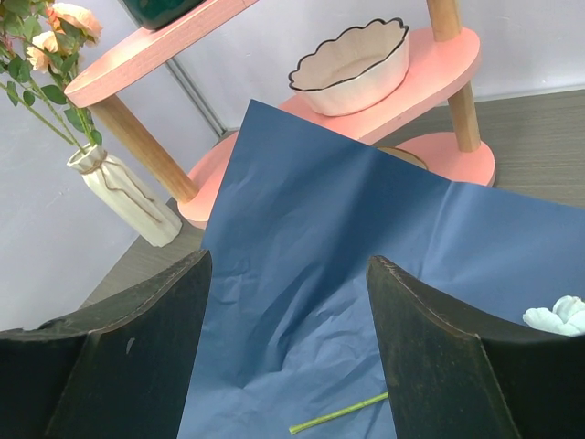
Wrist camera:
The forward distance from the fingertips along the approach axis to the paper at (313,201) is 6.8 in.
Measured from the fingertips, the white scalloped bowl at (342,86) is 10.2 in away.
With the gripper as reference, the paper at (313,201) sits to the right.
